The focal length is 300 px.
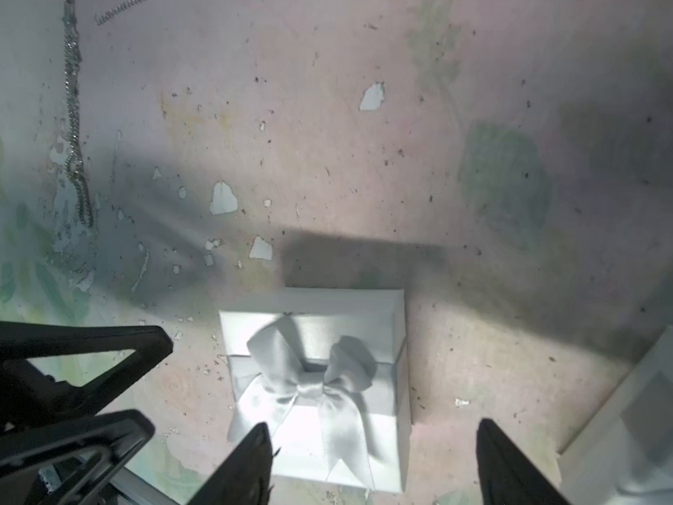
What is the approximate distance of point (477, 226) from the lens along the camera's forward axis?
0.399 feet

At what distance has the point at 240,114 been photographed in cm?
16.8

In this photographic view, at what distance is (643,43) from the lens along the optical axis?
0.09 m

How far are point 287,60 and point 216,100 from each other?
4.8 centimetres

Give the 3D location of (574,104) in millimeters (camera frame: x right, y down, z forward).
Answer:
(86, -50, 101)

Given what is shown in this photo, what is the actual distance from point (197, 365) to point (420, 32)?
0.23 metres

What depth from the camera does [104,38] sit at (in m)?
0.20

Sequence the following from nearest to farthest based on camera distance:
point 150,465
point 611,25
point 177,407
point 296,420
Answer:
1. point 611,25
2. point 296,420
3. point 177,407
4. point 150,465

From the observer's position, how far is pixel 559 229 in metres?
0.11

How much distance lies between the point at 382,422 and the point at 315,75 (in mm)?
148

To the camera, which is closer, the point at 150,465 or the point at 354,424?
the point at 354,424

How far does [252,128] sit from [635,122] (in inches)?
6.47

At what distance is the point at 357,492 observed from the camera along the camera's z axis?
0.570 ft

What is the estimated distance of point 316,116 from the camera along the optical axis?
0.15m

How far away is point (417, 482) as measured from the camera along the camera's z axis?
15.4 cm

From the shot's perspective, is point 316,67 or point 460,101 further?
point 316,67

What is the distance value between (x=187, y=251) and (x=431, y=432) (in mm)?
177

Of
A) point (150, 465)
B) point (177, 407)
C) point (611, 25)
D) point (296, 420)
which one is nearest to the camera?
point (611, 25)

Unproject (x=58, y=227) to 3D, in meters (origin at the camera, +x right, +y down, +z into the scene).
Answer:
(-0.221, -0.018, 0.265)

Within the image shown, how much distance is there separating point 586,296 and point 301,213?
13.2 centimetres

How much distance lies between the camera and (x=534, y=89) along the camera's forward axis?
10.6 centimetres

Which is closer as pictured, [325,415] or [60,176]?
[325,415]

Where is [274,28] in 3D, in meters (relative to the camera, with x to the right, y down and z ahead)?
(-0.029, -0.100, 0.151)
